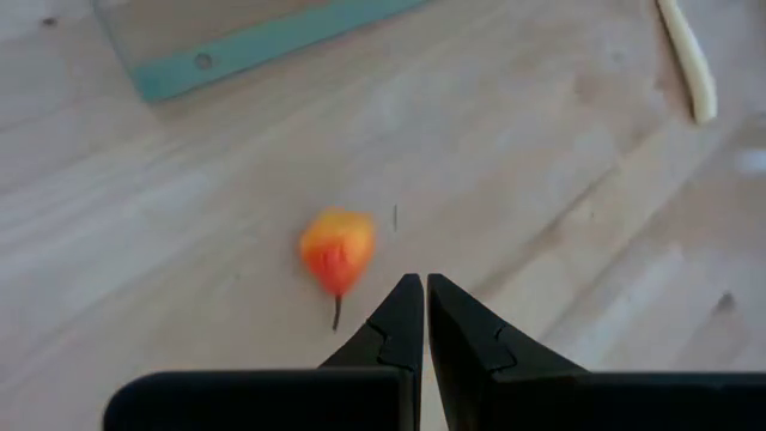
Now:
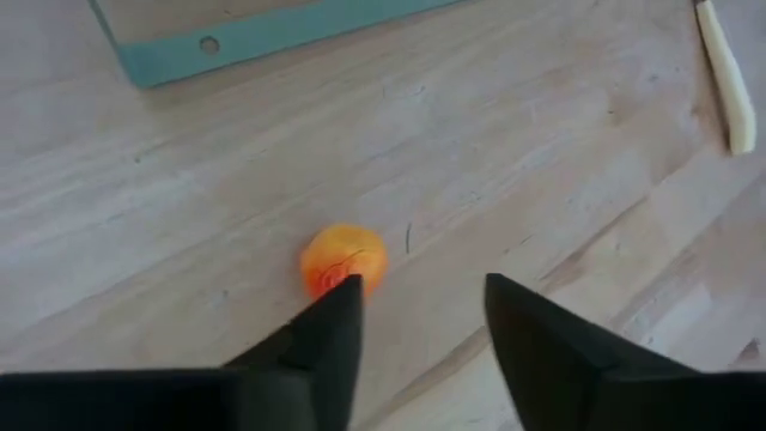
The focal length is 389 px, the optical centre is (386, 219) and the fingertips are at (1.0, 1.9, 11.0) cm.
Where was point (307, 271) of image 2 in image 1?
[306, 252]
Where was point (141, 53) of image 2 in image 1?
[148, 72]
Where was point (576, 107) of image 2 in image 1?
[543, 89]
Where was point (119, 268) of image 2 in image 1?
[142, 261]
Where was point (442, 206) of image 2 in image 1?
[424, 189]
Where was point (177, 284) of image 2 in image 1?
[194, 271]
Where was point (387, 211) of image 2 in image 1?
[374, 196]
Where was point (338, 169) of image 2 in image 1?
[328, 161]
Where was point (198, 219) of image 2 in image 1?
[207, 214]
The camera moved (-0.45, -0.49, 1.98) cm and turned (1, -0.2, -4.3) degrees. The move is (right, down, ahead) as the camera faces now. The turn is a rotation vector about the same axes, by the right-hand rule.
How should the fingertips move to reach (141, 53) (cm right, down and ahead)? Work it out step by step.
Same point in image 1: (148, 72)
Lens distortion: small
With the camera's turn undone = (148, 72) rotated by (-1, 0.2, 4.3) degrees = (163, 63)
Disparity in x = 163 - 141 = 22 px
Pixels from centre = 163 - 386 = -223 px
Depth = (focal length * move right - pixels from centre * move ahead) / disparity = (389 * (-0.45) - (-223) * 1.98) / 22 = (-175.05 - (-441.54)) / 22 = 266.49 / 22 = 12.1 cm
Right of the camera = (x - centre x) * depth / focal length = (141 - 386) * 12.1 / 389 = -7.6 cm
Down from the camera = (y - centre y) * depth / focal length = (53 - 219) * 12.1 / 389 = -5.2 cm
From the fingertips = (right, down, depth) - fingertips = (-7.6, -5.2, 12.1) - (1.0, 1.9, 11.0) = (-8.6, -7.1, 1.1) cm
Between the fingers? no
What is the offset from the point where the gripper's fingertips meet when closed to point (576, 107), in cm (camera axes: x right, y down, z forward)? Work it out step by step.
Same point in image 1: (543, 89)
Lens distortion: small
With the camera's turn undone = (543, 89) rotated by (-1, 0.2, 4.3) degrees = (553, 108)
Disparity in x = 553 - 576 = -23 px
Pixels from centre = 553 - 386 = 167 px
Depth = (focal length * move right - pixels from centre * move ahead) / disparity = (389 * (-0.45) - 167 * 1.98) / (-23) = (-175.05 - 330.66) / (-23) = -505.71 / (-23) = 22.0 cm
Right of the camera ~ 10.9 cm
Down from the camera ~ -6.4 cm
From the fingertips = (right, down, depth) - fingertips = (10.9, -6.4, 22.0) - (1.0, 1.9, 11.0) = (9.9, -8.3, 11.0) cm
Between the fingers? no
